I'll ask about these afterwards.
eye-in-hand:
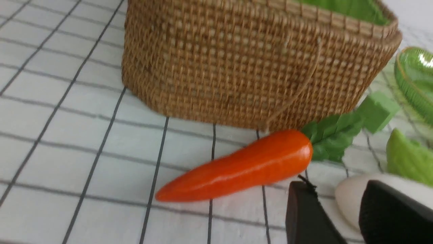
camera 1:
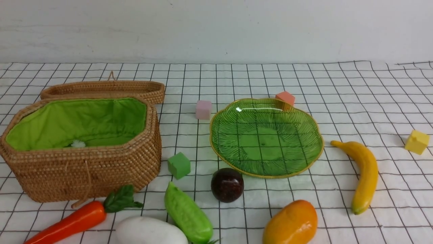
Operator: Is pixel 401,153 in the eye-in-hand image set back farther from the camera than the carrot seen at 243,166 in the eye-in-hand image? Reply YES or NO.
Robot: YES
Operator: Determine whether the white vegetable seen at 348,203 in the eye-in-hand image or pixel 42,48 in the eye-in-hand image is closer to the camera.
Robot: the white vegetable seen at 348,203 in the eye-in-hand image
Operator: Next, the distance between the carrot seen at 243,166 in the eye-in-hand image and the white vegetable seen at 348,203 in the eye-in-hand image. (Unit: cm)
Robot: 10 centimetres
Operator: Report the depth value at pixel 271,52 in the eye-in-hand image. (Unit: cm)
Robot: 26 centimetres
